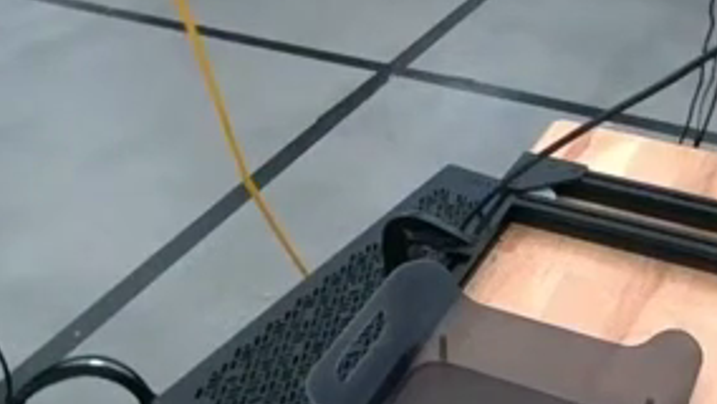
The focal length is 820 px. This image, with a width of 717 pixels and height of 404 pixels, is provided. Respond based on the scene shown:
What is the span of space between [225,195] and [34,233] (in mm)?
490

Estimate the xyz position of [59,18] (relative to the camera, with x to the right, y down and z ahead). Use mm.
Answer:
(-1124, -686, 3439)

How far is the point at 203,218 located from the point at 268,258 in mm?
272

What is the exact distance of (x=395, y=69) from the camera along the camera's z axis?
2.880m

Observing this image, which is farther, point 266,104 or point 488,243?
point 266,104

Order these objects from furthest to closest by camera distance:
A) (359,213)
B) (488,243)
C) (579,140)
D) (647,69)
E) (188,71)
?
(188,71)
(647,69)
(359,213)
(579,140)
(488,243)

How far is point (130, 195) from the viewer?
2.372 metres

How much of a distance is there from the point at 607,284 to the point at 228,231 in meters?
1.657

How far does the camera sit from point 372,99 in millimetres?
2719

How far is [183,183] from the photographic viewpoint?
7.869 ft

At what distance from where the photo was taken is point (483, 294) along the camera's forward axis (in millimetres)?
610

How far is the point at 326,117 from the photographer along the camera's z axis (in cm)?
264.6

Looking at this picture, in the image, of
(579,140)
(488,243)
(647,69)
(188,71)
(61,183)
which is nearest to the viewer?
(488,243)

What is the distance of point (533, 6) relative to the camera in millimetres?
3247

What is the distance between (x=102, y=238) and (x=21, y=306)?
278 mm

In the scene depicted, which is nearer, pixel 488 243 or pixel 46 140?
pixel 488 243

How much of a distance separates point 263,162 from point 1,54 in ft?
4.260

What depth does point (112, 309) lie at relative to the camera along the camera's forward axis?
1.970 meters

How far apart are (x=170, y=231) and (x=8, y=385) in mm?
643

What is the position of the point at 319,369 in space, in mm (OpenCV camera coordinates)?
(-21, 93, 455)

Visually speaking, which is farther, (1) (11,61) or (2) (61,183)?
(1) (11,61)

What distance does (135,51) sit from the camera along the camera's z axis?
10.346 ft

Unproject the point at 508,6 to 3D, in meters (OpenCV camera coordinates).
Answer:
(0.597, -0.763, 3.264)
